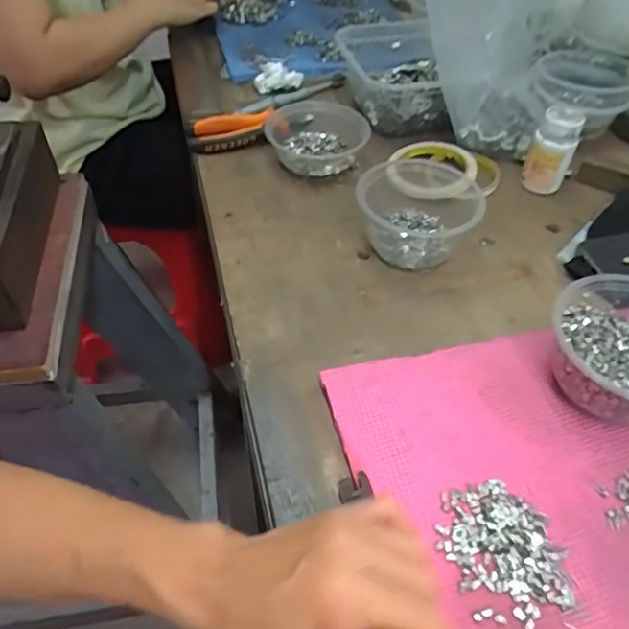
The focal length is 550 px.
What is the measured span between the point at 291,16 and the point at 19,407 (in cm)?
70.7

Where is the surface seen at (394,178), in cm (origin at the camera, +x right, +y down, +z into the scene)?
(8.2, -13.9, 56.5)

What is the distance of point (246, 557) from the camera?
0.882 ft

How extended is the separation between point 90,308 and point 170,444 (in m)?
0.438

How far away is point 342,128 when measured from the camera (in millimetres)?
630

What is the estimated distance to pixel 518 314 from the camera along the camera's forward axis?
487mm

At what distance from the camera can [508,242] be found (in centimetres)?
54.7

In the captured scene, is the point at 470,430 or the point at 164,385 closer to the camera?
the point at 470,430

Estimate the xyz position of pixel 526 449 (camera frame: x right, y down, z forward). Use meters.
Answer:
(0.147, 0.093, 0.382)

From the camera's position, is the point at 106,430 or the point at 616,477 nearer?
the point at 616,477

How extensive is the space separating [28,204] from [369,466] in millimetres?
490

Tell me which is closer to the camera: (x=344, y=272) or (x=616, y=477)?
(x=616, y=477)

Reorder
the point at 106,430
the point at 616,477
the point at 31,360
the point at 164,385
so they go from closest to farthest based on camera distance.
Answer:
1. the point at 616,477
2. the point at 31,360
3. the point at 106,430
4. the point at 164,385

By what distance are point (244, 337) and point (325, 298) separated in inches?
3.25

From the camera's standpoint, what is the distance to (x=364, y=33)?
2.326 ft

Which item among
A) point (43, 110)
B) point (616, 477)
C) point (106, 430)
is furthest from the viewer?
point (43, 110)

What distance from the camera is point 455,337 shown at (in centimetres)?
46.6

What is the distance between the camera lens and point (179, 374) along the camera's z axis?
3.195 ft

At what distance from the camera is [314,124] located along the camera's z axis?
25.27 inches

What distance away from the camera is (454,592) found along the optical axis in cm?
31.8

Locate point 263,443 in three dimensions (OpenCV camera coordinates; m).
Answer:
(-0.037, 0.092, 0.396)

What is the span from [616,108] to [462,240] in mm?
266

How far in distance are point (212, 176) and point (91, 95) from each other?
0.334 m
